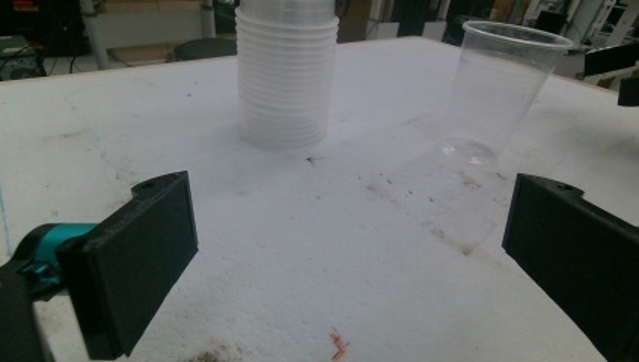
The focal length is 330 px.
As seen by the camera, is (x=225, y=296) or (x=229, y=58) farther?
(x=229, y=58)

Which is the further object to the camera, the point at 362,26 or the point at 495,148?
the point at 362,26

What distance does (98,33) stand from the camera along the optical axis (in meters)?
1.45

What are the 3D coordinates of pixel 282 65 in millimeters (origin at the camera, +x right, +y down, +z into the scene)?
(-24, -75, 213)

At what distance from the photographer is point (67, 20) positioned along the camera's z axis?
1.97m

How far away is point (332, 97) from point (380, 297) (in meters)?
0.24

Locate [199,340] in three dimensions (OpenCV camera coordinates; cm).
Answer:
(-4.7, 6.2, 12.6)

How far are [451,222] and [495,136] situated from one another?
0.308ft

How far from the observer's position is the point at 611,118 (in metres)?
0.39

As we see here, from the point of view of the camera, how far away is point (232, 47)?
4.040 ft

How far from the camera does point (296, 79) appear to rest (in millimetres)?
220

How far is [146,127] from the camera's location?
0.26 metres

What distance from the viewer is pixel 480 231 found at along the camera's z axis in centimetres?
19.5

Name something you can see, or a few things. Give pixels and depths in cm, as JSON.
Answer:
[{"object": "single cup", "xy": [498, 91], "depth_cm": 22.4}]

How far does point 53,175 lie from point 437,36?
2832mm

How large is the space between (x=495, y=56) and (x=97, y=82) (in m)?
0.35

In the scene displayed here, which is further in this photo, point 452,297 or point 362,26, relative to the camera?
point 362,26

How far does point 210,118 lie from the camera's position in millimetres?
279
